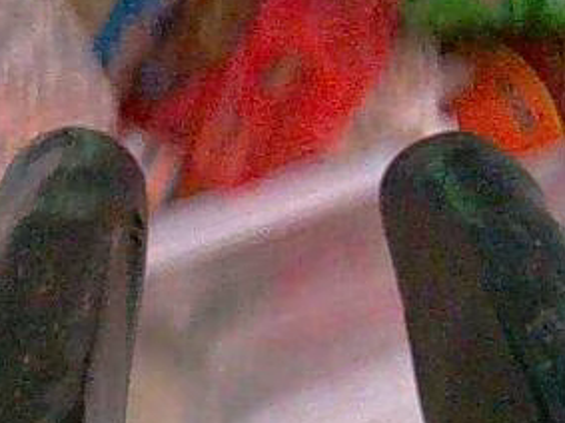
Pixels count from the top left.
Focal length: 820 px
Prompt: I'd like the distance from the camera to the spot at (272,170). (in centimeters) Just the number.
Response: 50.9

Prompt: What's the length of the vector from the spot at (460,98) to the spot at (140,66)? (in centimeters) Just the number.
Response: 20.7

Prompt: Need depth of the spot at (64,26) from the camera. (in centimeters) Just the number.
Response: 29.4

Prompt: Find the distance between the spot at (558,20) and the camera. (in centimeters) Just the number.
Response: 51.1

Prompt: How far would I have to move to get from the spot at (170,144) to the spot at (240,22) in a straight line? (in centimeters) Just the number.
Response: 8.8

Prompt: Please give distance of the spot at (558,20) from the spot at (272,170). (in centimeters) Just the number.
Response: 20.0

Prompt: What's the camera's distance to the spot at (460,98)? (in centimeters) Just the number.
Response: 53.1

